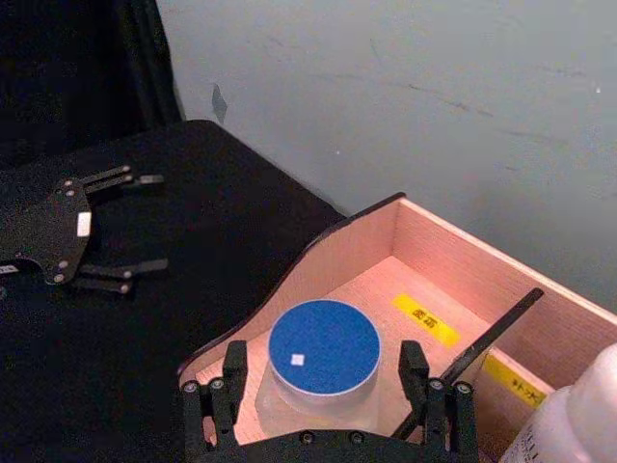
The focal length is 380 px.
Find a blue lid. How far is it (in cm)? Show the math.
Pixel: (322, 340)
Edges: (268, 347), (379, 347)
Span in the image = 379 - 268 = 111 px
Real span ≈ 4.9 cm
Distance = focal length · real span / span in the image = 380 · 4.9 / 111 = 16.8 cm
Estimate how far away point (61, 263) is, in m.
0.250
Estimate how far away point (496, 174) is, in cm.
29.8
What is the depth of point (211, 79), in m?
0.677
